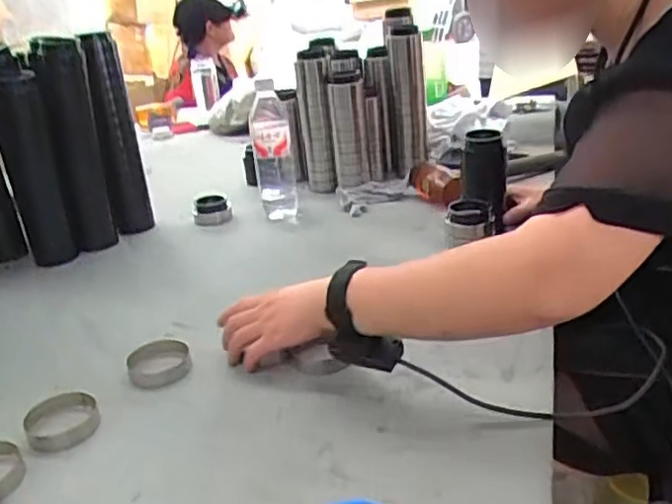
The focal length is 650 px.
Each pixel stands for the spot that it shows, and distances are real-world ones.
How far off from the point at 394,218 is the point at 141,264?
15.95 inches

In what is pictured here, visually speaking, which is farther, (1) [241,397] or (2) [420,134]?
(2) [420,134]

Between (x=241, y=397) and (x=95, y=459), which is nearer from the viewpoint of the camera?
(x=95, y=459)

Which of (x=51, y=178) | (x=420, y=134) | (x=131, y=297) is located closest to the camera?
(x=131, y=297)

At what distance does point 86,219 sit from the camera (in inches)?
40.72

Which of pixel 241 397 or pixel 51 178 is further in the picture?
pixel 51 178

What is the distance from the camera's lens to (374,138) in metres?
1.129

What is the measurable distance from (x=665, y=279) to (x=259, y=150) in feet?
2.087

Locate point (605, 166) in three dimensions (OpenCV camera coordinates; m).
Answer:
(0.231, -0.073, 0.556)

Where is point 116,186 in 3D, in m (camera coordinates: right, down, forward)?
(-0.360, -0.108, 1.060)

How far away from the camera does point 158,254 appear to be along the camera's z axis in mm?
1034

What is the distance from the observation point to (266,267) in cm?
100.3

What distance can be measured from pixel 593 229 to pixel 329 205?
63.0 cm

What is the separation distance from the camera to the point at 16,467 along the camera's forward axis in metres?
0.562

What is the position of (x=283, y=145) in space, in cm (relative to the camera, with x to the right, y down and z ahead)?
(-8.5, -17.1, 104.1)

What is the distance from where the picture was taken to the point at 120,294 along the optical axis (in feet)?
2.846

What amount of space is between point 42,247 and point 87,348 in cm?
38.7

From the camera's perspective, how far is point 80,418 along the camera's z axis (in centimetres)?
61.8

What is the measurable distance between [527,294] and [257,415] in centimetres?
27.9

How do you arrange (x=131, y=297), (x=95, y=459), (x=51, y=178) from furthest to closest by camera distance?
(x=51, y=178), (x=131, y=297), (x=95, y=459)

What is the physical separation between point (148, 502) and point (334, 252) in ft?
1.766

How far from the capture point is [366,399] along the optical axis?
628 mm

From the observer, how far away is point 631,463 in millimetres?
795
